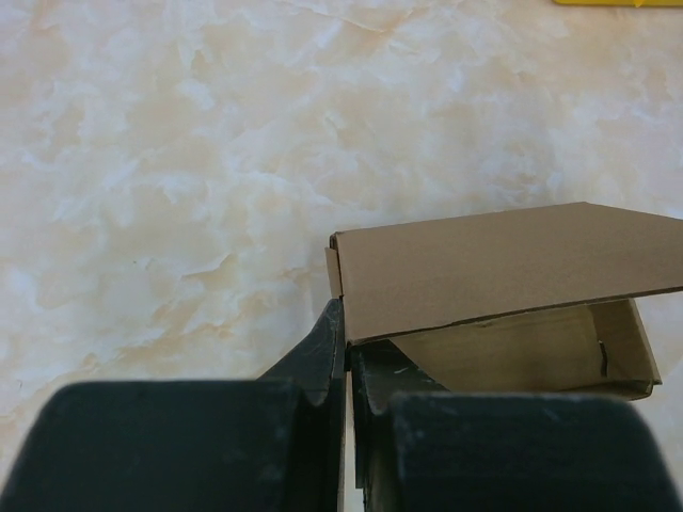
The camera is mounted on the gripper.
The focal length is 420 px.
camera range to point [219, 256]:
8.4 in
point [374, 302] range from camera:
4.6 in
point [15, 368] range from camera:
7.6 in
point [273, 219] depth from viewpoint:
8.6 in
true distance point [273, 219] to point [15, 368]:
5.5 in
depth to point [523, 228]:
7.0 in
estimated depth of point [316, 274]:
8.4 in
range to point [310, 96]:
9.5 in
